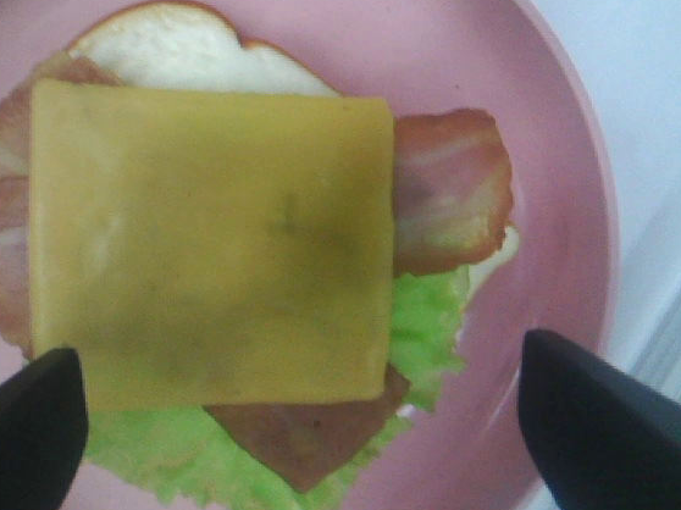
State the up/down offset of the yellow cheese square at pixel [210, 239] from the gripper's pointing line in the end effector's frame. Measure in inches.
0.7in up.
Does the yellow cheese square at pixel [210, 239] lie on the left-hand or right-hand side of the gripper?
Left.
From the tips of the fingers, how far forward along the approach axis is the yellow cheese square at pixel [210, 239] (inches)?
1.2in.
